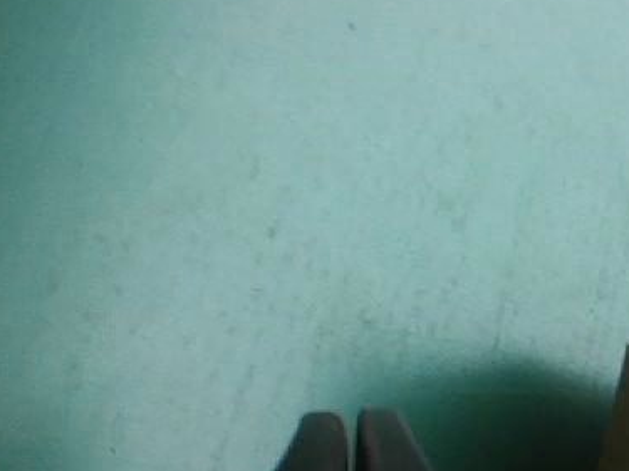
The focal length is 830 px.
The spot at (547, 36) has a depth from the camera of 34.7 centimetres.
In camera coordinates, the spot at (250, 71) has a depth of 28.5 centimetres.
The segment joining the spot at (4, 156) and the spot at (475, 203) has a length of 16.5 centimetres.
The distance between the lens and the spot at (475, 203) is 31.2 centimetres.
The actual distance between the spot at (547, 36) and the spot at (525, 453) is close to 17.2 centimetres.
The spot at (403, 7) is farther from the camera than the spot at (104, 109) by 5.7 centimetres.
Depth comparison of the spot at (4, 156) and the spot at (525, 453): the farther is the spot at (525, 453).
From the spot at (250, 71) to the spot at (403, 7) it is 7.2 centimetres.
